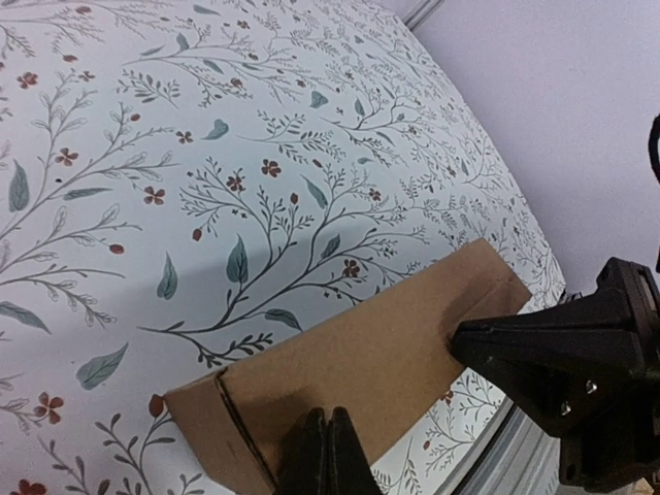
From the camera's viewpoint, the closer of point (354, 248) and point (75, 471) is point (75, 471).
